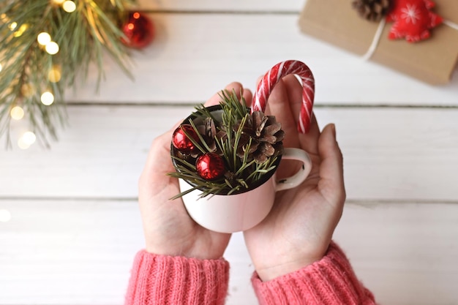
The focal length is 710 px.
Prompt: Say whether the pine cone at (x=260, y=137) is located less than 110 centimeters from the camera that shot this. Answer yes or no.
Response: Yes

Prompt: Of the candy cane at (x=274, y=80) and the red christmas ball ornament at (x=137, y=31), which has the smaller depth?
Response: The candy cane is nearer the lens.

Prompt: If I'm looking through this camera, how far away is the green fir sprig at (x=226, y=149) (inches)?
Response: It's roughly 20.0 inches from the lens.

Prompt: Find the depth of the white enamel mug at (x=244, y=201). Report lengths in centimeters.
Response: Around 52.2 centimeters.

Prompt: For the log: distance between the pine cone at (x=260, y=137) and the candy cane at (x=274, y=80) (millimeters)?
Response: 56 millimeters or so.

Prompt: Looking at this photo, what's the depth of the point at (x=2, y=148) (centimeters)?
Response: Looks like 71.3 centimeters.

